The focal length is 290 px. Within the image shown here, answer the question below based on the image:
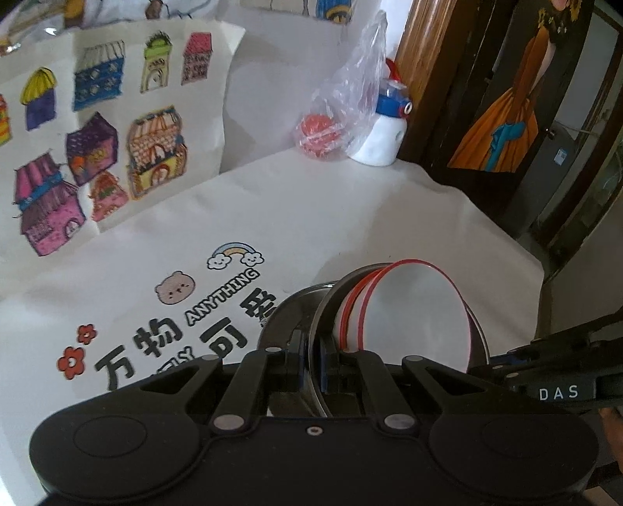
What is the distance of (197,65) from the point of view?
0.253 m

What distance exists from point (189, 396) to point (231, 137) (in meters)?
0.388

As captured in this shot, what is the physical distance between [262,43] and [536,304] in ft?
1.814

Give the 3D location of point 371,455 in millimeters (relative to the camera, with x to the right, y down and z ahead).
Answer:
(12, 38, 49)

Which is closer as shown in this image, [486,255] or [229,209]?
[229,209]

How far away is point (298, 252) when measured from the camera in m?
0.325

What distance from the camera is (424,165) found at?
2.570 feet

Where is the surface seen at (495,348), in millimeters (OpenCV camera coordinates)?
(211, 93, 282)

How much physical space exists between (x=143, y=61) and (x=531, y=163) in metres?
1.590

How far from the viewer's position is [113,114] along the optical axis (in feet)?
0.692

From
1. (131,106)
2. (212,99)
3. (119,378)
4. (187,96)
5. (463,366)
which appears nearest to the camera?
(463,366)

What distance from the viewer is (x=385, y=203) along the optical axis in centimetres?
42.8

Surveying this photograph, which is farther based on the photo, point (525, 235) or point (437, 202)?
point (525, 235)

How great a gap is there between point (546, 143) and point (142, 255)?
1.689 metres

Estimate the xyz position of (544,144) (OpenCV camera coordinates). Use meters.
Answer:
(1.174, -0.628, 1.032)

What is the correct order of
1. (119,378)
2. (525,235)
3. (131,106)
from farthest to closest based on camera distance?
(525,235), (131,106), (119,378)

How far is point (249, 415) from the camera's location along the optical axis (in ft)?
0.201

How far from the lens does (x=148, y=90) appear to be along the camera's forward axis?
8.96 inches

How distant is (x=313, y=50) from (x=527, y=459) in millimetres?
515

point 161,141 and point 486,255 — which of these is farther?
point 486,255

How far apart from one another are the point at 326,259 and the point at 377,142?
26.4 cm

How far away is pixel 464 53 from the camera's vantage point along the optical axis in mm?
500

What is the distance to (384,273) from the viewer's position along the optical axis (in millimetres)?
150
